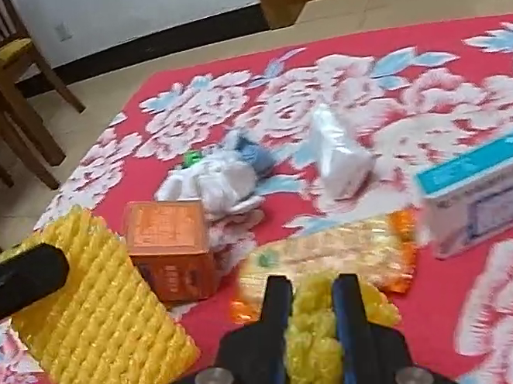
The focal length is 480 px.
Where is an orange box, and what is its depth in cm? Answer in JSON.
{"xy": [166, 237], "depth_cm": 25.4}
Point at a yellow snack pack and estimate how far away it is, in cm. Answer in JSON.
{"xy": [105, 341], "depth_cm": 16.2}
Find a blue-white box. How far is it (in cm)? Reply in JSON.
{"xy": [476, 194], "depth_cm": 22.0}
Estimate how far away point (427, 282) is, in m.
0.24
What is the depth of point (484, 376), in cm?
18.9
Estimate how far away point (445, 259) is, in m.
0.24
